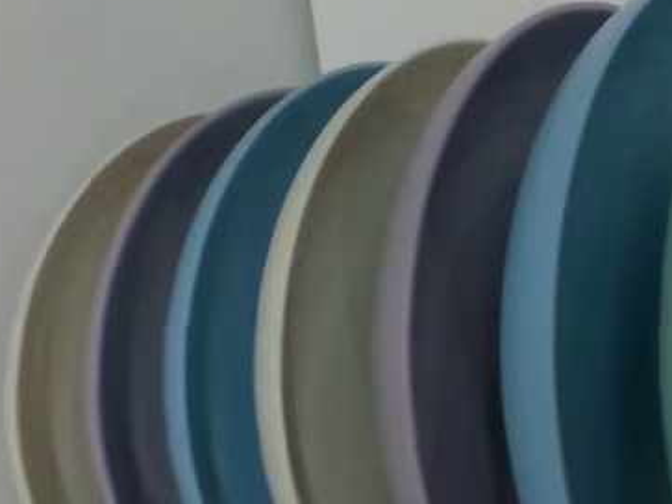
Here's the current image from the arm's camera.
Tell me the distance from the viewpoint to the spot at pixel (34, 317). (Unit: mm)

Close to 370 millimeters.

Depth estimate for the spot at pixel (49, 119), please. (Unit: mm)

Approximately 415 millimeters.

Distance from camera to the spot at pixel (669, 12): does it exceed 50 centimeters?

No

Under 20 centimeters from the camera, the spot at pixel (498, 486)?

No

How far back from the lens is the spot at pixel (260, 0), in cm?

Roughly 51.2 centimeters from the viewpoint.

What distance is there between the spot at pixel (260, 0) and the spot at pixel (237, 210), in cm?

They're about 21.8 centimeters apart.

